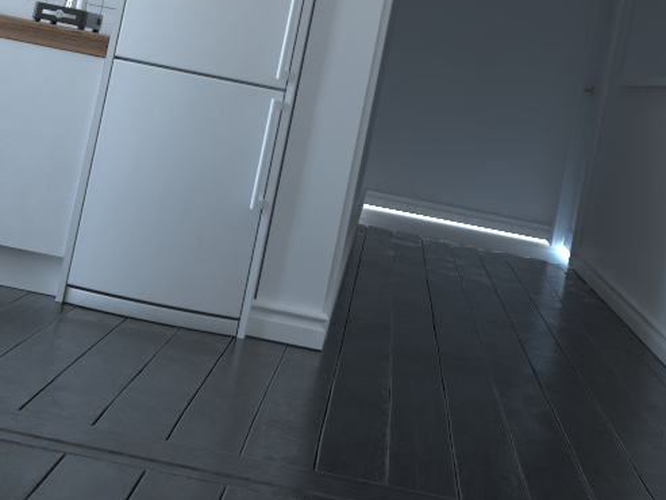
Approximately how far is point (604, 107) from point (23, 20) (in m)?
4.40

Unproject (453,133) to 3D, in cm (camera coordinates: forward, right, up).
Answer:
(872, 88, 85)

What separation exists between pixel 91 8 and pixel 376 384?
6.21 feet

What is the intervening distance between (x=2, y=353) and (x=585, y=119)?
576cm

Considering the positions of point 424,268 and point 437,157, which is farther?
point 437,157

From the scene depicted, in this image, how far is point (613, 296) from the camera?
6114mm

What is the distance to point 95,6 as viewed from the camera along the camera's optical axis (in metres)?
4.58

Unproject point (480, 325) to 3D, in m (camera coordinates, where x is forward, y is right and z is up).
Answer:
(5.03, 0.61, -0.30)

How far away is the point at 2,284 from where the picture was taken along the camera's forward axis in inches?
161

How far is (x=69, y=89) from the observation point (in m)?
3.93

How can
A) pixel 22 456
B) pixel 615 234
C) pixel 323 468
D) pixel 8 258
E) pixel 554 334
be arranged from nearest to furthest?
pixel 22 456
pixel 323 468
pixel 8 258
pixel 554 334
pixel 615 234

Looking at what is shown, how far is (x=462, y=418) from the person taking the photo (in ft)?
11.7

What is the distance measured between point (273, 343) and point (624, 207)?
2.89 metres

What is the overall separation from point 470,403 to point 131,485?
1.43 m

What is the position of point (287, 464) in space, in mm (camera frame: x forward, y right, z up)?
(2892, -103, -481)

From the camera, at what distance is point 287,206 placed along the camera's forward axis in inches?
158

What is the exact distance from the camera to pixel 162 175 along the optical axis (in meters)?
3.92

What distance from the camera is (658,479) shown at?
3.34 m

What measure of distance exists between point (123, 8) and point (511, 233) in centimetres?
532

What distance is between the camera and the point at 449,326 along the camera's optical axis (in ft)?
16.0

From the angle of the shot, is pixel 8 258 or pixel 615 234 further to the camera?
pixel 615 234

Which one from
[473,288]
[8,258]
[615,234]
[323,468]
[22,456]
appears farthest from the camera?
[615,234]

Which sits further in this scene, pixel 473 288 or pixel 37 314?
pixel 473 288
